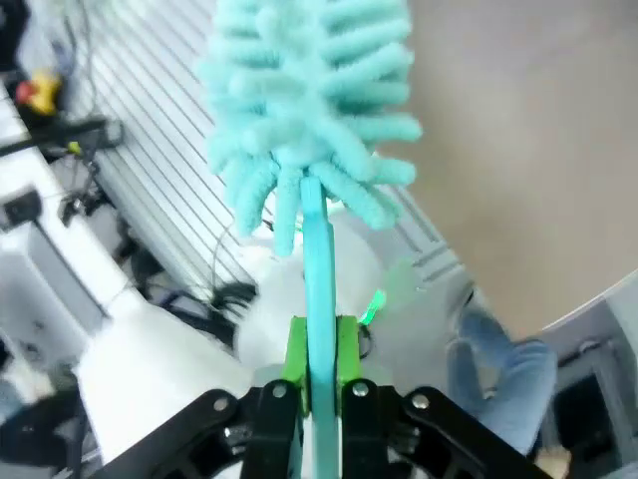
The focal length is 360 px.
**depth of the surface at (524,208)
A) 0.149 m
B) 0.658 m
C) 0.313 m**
C

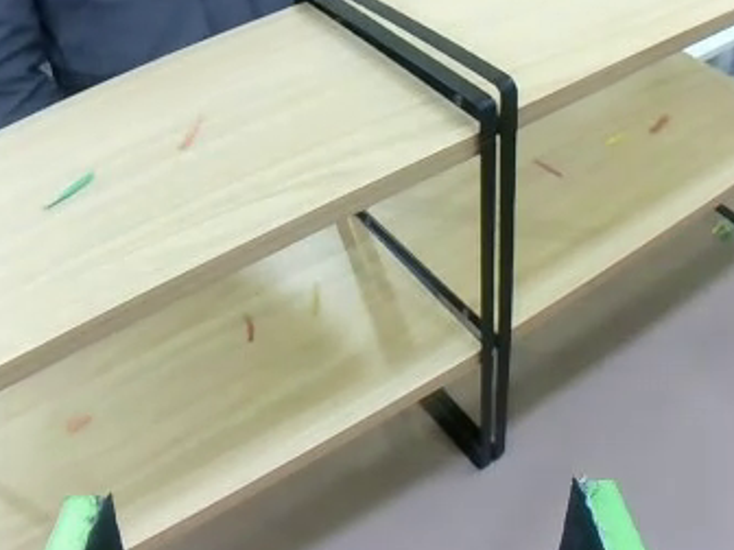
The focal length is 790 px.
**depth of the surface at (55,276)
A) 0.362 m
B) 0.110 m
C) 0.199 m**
A

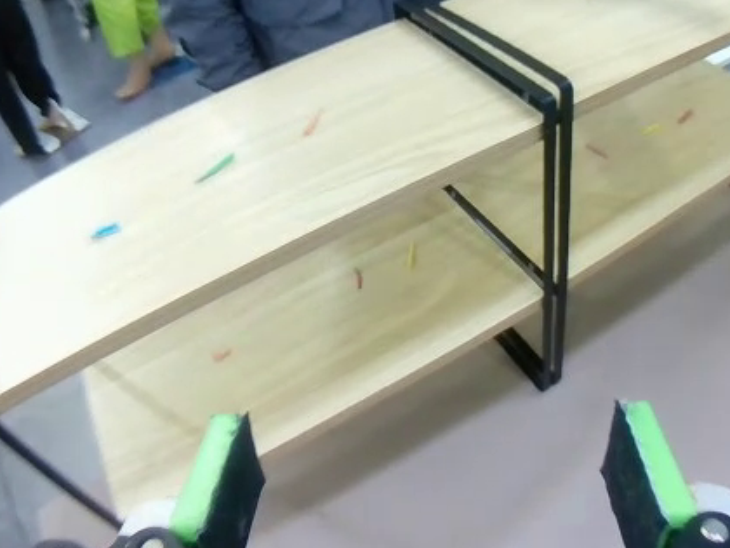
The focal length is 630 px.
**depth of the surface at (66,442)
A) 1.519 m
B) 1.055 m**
A

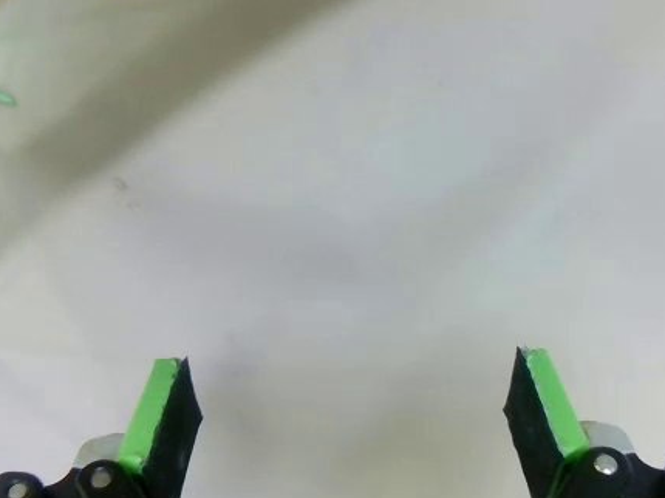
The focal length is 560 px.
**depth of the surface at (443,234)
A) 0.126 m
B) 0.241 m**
B

